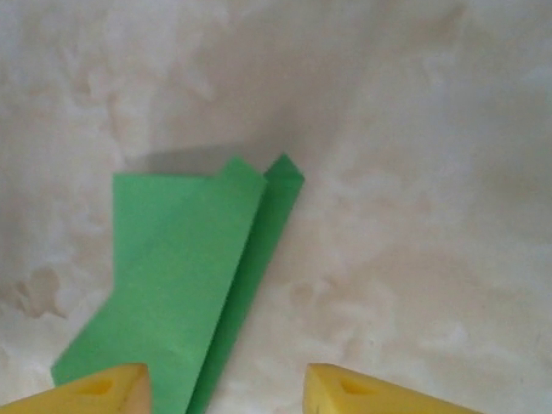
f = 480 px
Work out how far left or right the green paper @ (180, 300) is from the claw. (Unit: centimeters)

Left 1.7 cm.

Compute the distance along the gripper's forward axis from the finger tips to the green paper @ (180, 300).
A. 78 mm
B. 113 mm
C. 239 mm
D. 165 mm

A

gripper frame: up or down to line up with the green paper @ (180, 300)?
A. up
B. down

B

